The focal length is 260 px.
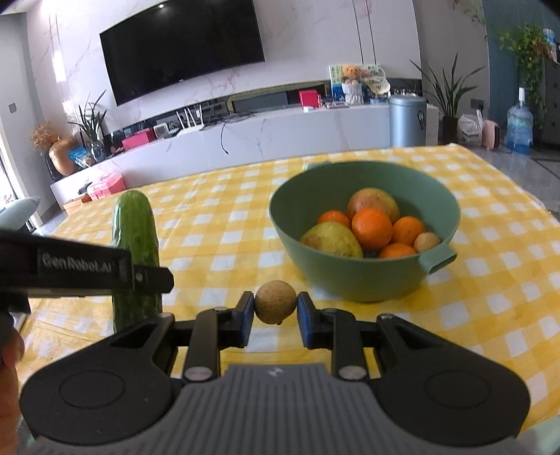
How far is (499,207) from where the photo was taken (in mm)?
310

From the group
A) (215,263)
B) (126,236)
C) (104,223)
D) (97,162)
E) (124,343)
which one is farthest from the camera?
(97,162)

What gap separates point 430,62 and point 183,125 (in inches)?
78.41

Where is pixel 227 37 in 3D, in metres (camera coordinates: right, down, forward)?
(-0.325, -1.319, 1.359)

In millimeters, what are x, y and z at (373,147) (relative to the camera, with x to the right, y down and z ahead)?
(665, -606, 1648)

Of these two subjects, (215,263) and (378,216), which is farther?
(215,263)

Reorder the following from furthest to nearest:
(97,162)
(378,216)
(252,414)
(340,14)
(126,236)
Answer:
(97,162)
(340,14)
(378,216)
(126,236)
(252,414)

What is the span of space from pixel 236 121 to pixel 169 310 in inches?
62.99

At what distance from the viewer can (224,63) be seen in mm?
1481

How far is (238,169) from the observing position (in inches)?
22.69

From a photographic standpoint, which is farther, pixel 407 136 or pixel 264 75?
pixel 264 75

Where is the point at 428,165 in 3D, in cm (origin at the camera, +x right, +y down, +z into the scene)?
(31.5, -14.6, 46.4)

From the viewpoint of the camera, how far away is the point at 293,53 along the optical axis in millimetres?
1497

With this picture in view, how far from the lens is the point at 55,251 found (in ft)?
0.250

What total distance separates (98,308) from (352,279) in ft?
1.052

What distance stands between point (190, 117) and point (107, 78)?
86.3 centimetres

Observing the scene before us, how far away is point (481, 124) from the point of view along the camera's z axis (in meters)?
1.424

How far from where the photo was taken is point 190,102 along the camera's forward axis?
1716 millimetres

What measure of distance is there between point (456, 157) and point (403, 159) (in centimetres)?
13.8

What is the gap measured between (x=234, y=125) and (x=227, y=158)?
239mm

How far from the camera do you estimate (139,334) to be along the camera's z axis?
7.7cm

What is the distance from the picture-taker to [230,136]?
163.8 cm

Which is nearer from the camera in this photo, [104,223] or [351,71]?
[104,223]
